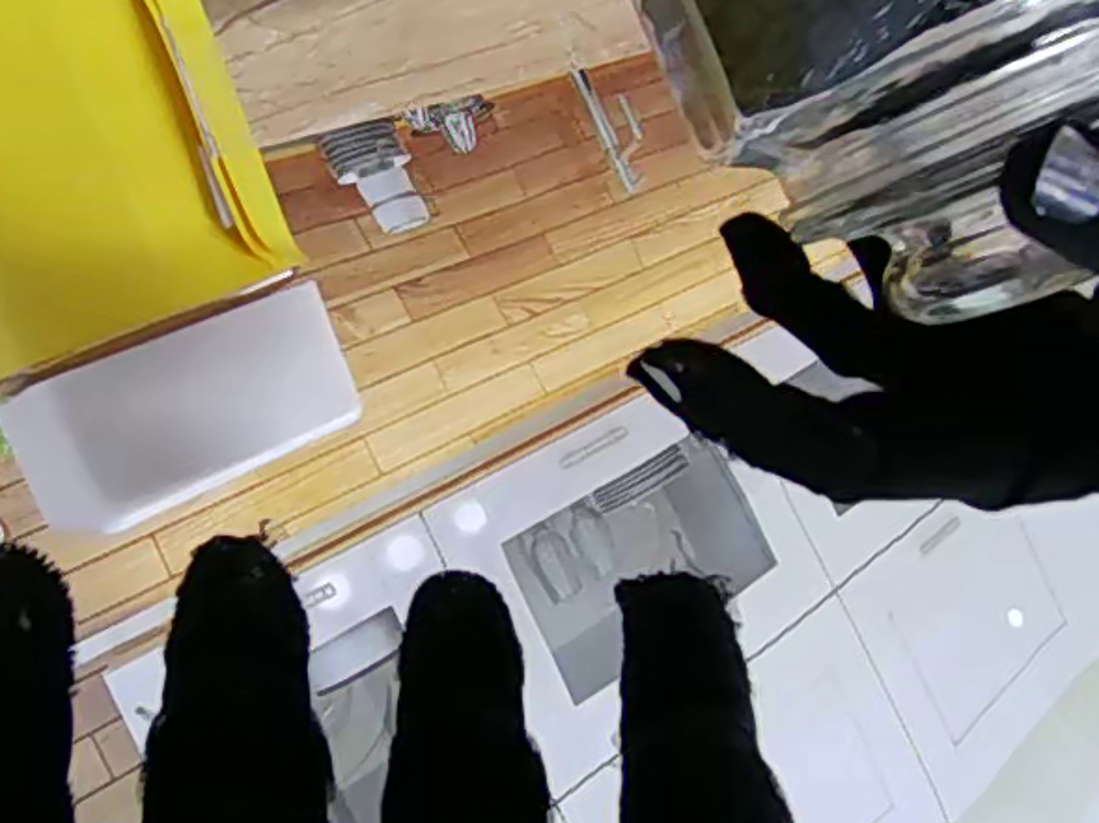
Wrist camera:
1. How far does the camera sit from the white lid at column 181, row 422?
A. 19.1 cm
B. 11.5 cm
A
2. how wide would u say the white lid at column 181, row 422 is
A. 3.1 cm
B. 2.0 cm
A
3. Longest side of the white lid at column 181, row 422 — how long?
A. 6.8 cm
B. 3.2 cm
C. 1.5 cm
A
